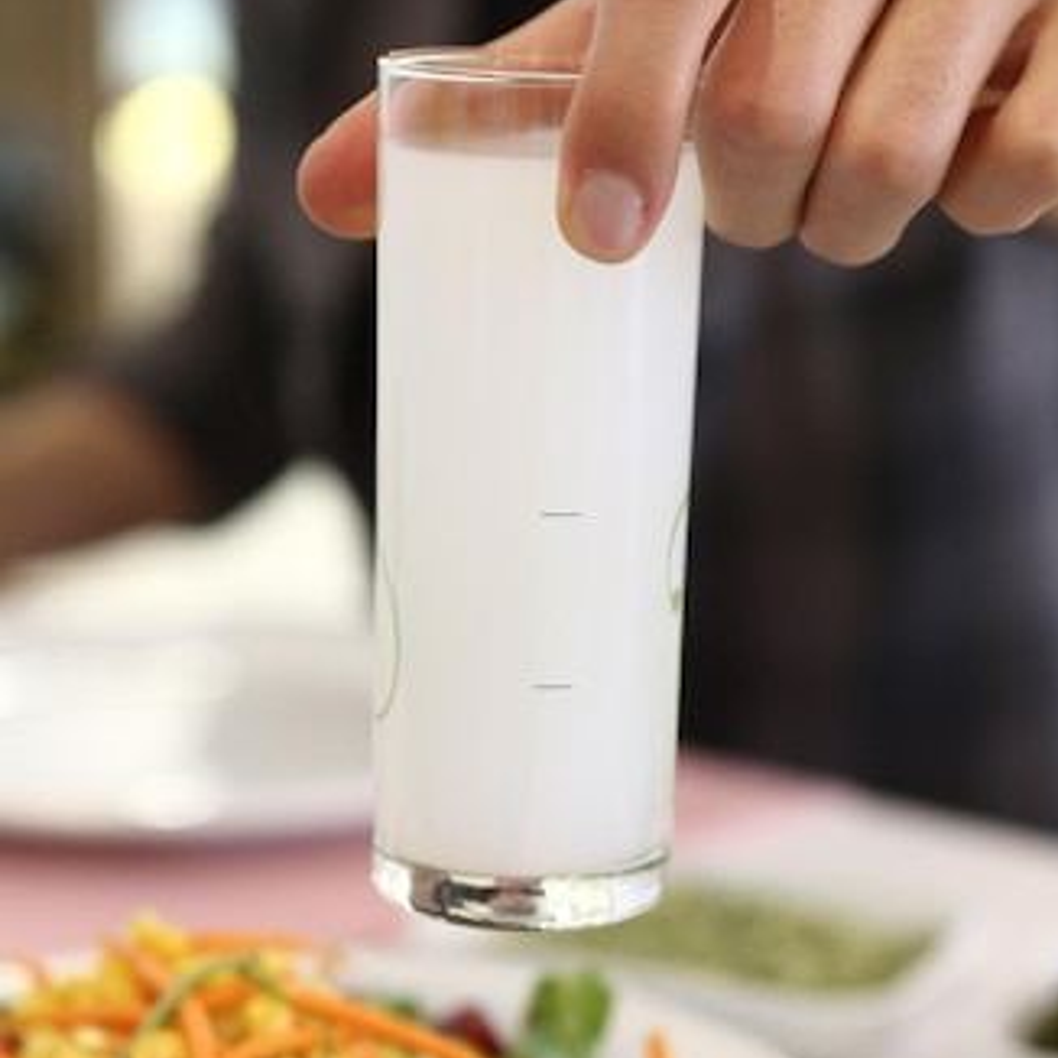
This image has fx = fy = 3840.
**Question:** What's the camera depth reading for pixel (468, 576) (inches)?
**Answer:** approximately 24.6 inches

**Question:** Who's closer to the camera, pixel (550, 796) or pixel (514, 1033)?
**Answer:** pixel (550, 796)

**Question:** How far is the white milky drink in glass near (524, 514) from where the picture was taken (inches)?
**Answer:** approximately 24.3 inches

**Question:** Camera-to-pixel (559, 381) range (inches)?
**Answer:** approximately 24.1 inches

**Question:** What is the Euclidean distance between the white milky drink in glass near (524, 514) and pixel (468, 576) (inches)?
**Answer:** approximately 0.6 inches

